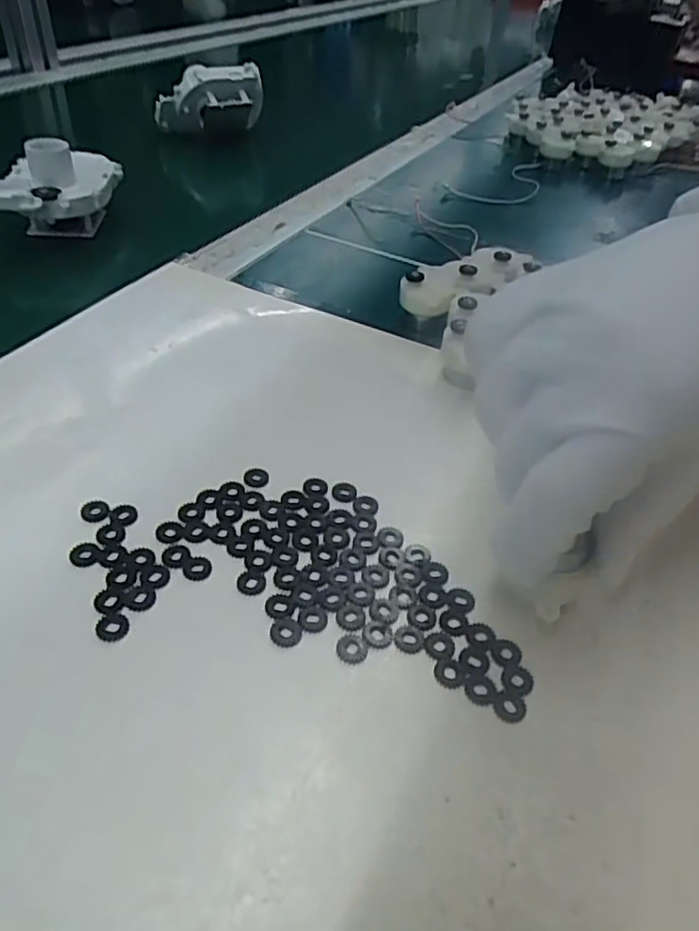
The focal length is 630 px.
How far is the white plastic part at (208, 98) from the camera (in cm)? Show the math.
Edge pixels: (155, 102), (264, 97)
Real span ≈ 10.3 cm
Span in pixels = √((264 − 155)² + (102 − 97)²) = 109 px
Depth = focal length × real span / span in pixels = 630 × 10.3 / 109 = 59.5 cm
